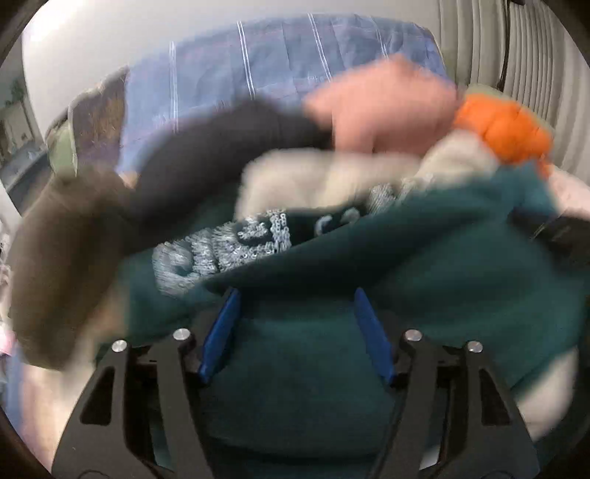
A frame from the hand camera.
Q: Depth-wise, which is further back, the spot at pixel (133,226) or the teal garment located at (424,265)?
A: The spot at pixel (133,226).
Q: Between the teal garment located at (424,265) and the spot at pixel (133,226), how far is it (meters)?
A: 0.22 meters.
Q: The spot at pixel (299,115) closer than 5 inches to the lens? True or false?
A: False.
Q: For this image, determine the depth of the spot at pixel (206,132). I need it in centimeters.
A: 19 centimeters.
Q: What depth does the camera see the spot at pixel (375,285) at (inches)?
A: 4 inches.
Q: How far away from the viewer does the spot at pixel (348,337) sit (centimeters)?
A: 9 centimeters.
